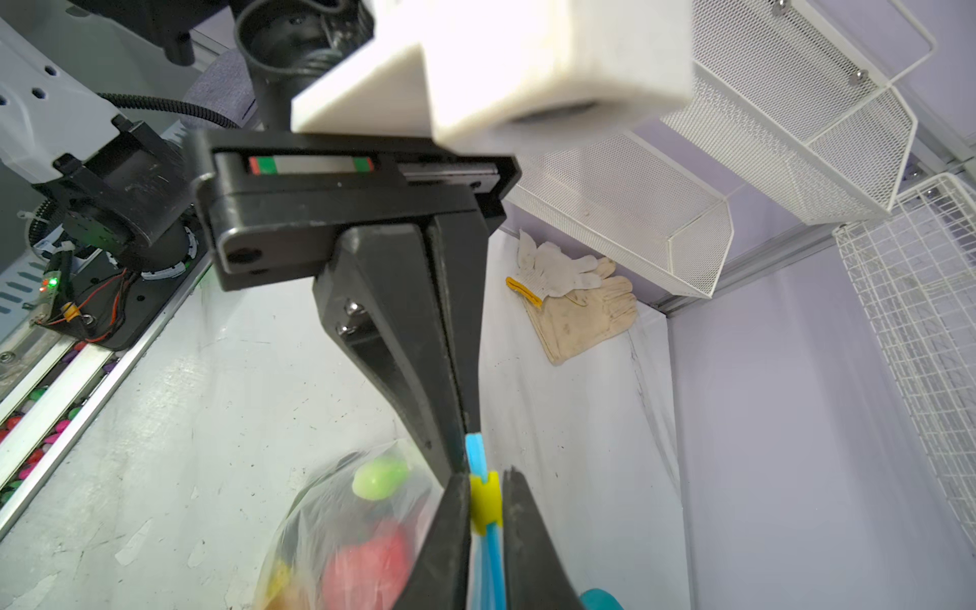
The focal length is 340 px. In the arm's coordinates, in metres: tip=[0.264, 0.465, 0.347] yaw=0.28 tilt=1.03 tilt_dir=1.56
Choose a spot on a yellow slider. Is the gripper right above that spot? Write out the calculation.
Yellow slider: at (484, 501)
Going straight down, the gripper lands at: (478, 490)
Offset right in the picture ~ -0.001 m
Offset up in the picture ~ -0.002 m
Picture right, in the arm's axes = (cos(yaw), sin(yaw)) = (cos(0.28), sin(0.28)) = (0.961, 0.276)
Picture up, in the arm's axes = (-sin(yaw), cos(yaw)) = (-0.276, 0.961)
Move = offset right * picture right + offset up * picture up = -0.001 * (0.961, 0.276) + (-0.002) * (-0.276, 0.961) = (0.000, -0.002) m
Goal = tip + move = (0.264, 0.465) + (0.000, -0.002) = (0.264, 0.463) m
Length of the move = sqrt(0.000**2 + (-0.002)**2) = 0.002 m
Lined up (within 0.02 m)? 0.002 < 0.02, so yes
